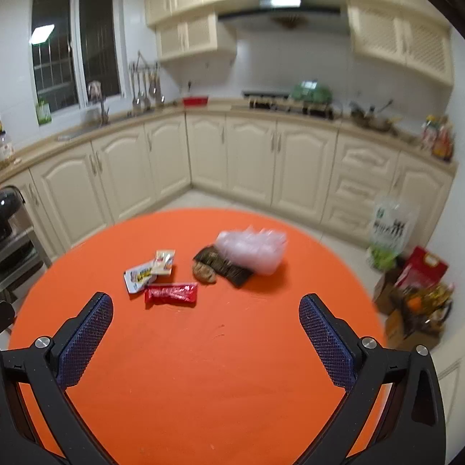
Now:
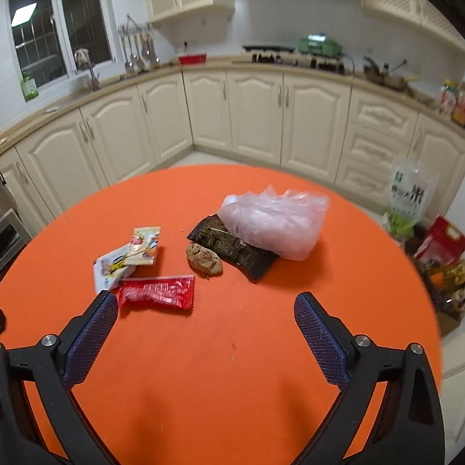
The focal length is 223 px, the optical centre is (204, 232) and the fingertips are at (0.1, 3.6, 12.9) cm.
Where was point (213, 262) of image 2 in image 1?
[210, 274]
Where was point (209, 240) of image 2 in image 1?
[208, 260]
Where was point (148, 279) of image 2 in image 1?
[165, 285]
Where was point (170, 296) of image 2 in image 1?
[182, 294]
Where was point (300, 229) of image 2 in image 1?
[267, 254]
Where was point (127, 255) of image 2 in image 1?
[152, 268]
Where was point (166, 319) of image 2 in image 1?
[177, 309]
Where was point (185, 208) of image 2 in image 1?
[191, 239]
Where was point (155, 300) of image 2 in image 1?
[171, 297]
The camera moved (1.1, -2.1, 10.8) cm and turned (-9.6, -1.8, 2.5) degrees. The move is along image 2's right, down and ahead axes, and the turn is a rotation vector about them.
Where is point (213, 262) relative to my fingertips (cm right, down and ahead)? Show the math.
In image 1: (210, 274)
Lens distortion: small
Corrected for the turn = (210, 274) rotated by (9.6, 1.8, -2.5) degrees = (218, 236)
Shift in y = 236 - 262 = -26 px
Pixels from centre = 236 - 232 = 4 px
Depth = (focal length * move down - pixels from centre * move ahead) / shift = (223 * (-2.1) - 4 * 10.8) / (-26) = (-468.3 - 43.2) / (-26) = -511.5 / (-26) = 19.7 cm
Right of the camera = (x - centre x) * depth / focal length = (213 - 204) * 19.7 / 223 = 0.8 cm
Down from the camera = (y - centre y) * depth / focal length = (262 - 232) * 19.7 / 223 = 2.7 cm
From the fingertips = (right, down, depth) - fingertips = (0.8, 2.7, 19.7) - (0.1, 3.6, 12.9) = (0.7, -0.9, 6.8) cm
Would closing now pinch that exact spot? no
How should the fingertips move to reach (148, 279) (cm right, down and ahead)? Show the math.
In image 1: (165, 285)
Lens distortion: small
Corrected for the turn = (165, 285) rotated by (9.6, 1.8, -2.5) degrees = (175, 248)
Shift in y = 248 - 279 = -31 px
Pixels from centre = 248 - 232 = 16 px
Depth = (focal length * move down - pixels from centre * move ahead) / shift = (223 * (-2.1) - 16 * 10.8) / (-31) = (-468.3 - 172.8) / (-31) = -641.1 / (-31) = 20.7 cm
Right of the camera ≈ -5.4 cm
Down from the camera ≈ 4.6 cm
From the fingertips = (right, down, depth) - fingertips = (-5.4, 4.6, 20.7) - (0.1, 3.6, 12.9) = (-5.5, 1.0, 7.8) cm
Would closing now pinch that exact spot? no
